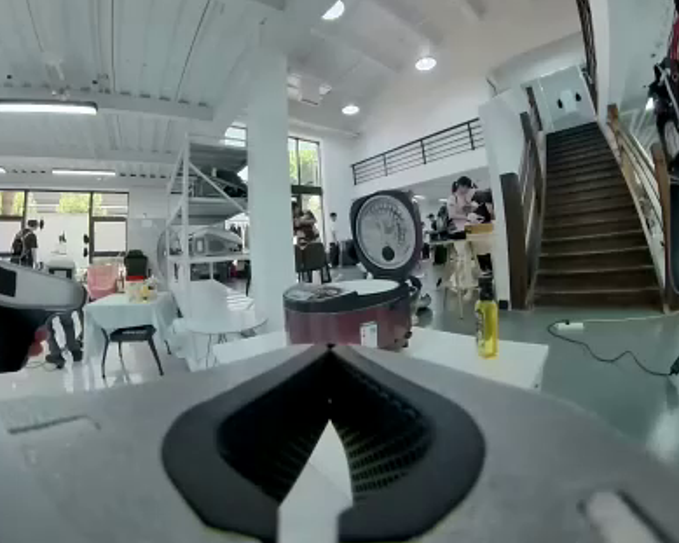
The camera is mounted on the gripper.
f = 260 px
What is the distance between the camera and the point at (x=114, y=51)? 53.4 in.
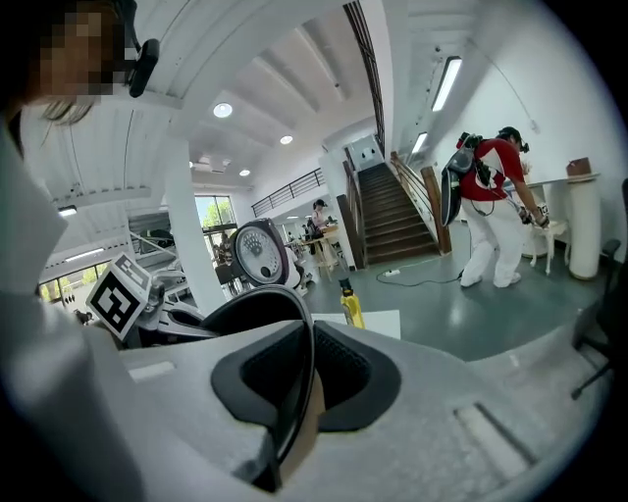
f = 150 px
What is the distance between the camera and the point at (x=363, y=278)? 80.8 in.
